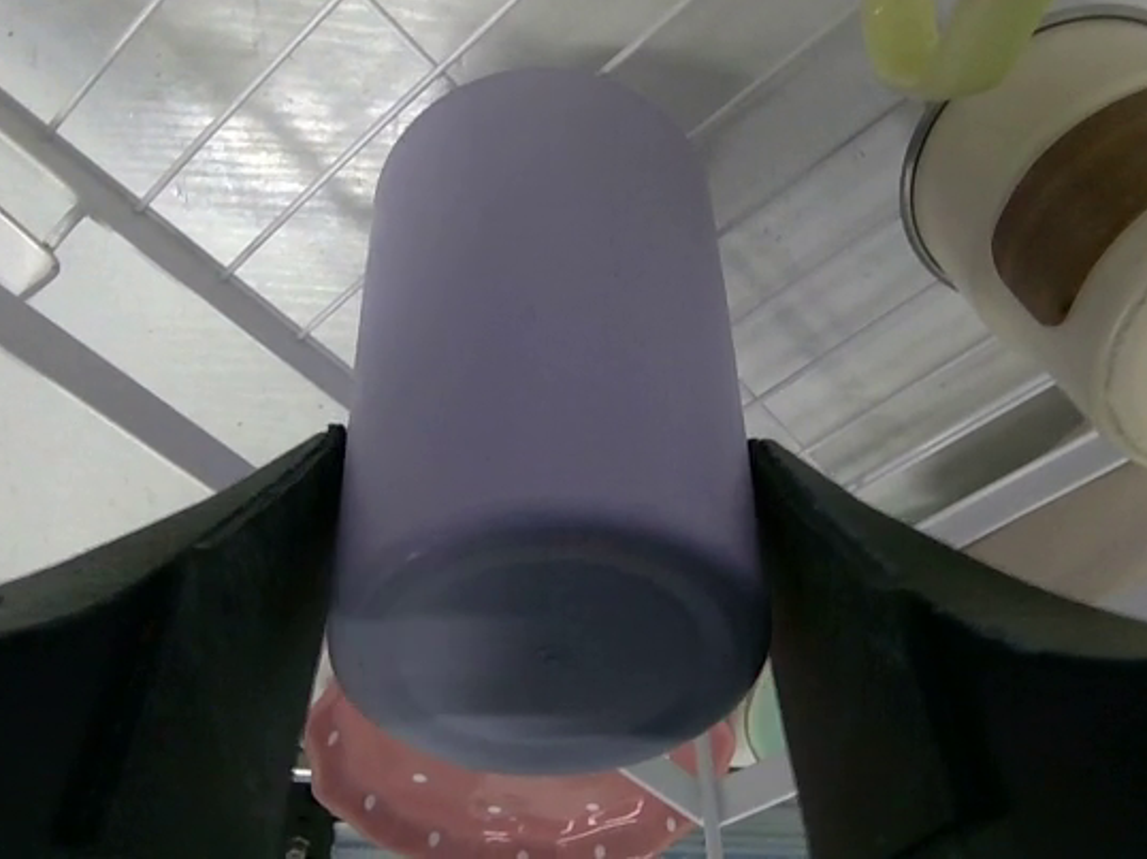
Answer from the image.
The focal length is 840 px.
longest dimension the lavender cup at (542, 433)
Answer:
0.127 m
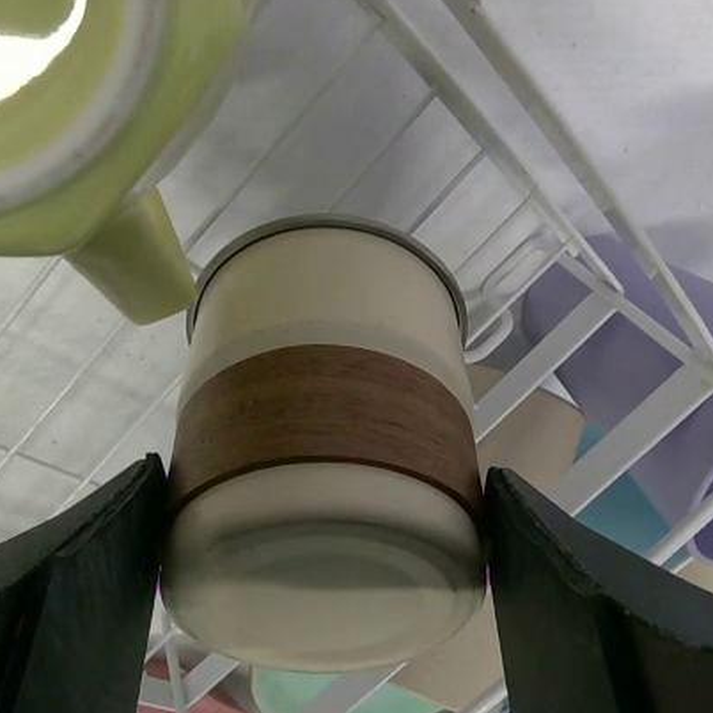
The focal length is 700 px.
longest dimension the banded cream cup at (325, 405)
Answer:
0.096 m
